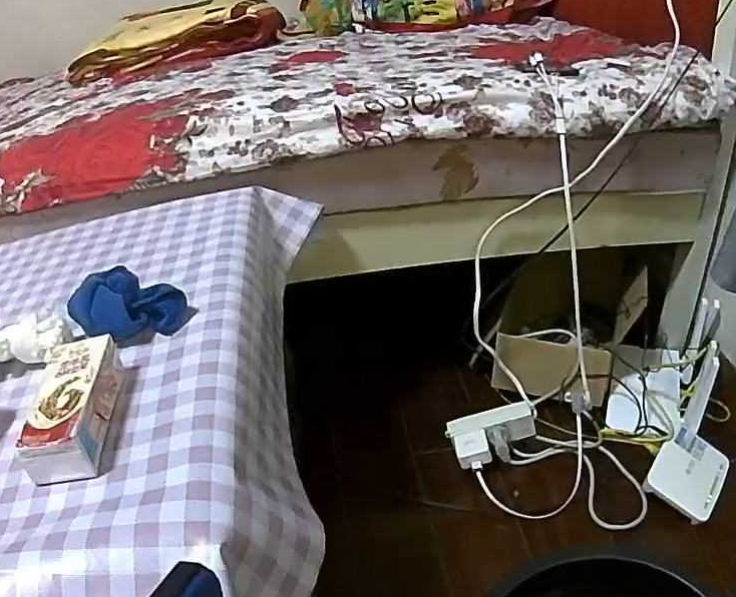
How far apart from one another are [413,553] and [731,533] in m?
0.462

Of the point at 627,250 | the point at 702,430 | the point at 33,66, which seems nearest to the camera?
the point at 702,430

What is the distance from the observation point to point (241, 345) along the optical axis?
1.533ft

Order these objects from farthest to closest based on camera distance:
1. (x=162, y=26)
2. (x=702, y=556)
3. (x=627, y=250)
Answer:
(x=162, y=26)
(x=627, y=250)
(x=702, y=556)

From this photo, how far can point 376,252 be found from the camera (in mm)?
877

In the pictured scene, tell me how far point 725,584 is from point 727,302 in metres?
0.498

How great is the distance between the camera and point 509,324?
1075mm

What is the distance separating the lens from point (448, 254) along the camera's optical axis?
2.927 feet

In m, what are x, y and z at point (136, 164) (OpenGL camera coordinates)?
(-0.303, 0.179, -0.753)

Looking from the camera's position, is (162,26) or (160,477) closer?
(160,477)

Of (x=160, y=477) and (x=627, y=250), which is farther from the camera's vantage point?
(x=627, y=250)

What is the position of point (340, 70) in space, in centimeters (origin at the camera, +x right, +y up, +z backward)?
(-5.6, 38.1, -98.3)

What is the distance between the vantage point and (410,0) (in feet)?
4.580

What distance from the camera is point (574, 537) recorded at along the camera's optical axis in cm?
76.3

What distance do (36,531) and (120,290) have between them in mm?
216

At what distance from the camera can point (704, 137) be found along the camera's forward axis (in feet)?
2.691

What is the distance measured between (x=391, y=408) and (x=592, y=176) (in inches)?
19.58

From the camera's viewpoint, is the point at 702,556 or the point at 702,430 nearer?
the point at 702,556

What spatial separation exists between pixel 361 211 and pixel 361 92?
0.166m

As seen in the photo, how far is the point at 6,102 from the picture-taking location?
139.1 centimetres

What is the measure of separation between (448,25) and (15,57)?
1697mm

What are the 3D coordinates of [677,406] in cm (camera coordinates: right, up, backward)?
(51.0, -17.1, -91.8)

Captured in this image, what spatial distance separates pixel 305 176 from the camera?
2.582 feet
